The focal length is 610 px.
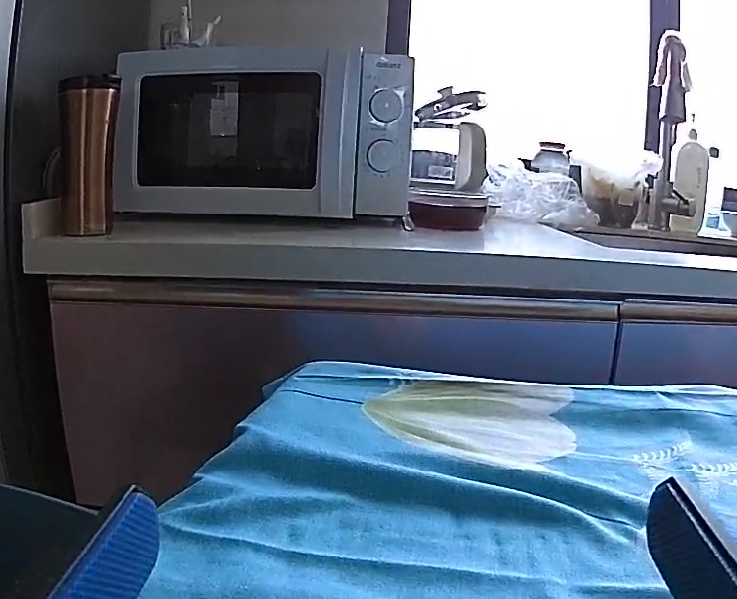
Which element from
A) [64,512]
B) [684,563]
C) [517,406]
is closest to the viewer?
[684,563]

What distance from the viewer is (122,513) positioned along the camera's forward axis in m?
0.097

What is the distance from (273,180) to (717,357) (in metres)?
0.674

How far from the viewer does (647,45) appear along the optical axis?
130.8 centimetres

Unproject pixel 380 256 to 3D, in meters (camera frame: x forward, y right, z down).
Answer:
(0.693, 0.014, -0.049)

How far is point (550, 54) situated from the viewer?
51.36 inches

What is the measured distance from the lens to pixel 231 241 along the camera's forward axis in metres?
0.696

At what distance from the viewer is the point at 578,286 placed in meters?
0.713

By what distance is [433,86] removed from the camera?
1.308m

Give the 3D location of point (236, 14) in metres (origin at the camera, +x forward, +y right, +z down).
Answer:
(1.135, -0.276, -0.585)

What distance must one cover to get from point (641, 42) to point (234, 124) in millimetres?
1058

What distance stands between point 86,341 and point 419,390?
0.447 meters

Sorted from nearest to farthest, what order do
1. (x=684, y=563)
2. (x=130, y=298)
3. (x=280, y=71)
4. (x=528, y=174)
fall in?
(x=684, y=563), (x=130, y=298), (x=280, y=71), (x=528, y=174)

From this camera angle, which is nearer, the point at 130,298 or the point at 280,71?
the point at 130,298

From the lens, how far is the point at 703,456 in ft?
1.237

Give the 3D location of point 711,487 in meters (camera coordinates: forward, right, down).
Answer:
(0.333, 0.220, 0.121)

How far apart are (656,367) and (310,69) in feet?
2.030

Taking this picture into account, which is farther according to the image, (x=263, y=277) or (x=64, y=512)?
(x=263, y=277)

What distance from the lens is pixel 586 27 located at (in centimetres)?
129.4

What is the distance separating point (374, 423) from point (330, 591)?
0.602 feet

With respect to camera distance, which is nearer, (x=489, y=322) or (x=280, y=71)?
(x=489, y=322)

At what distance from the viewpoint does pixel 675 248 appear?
3.718 feet

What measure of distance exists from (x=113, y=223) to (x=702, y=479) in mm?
783
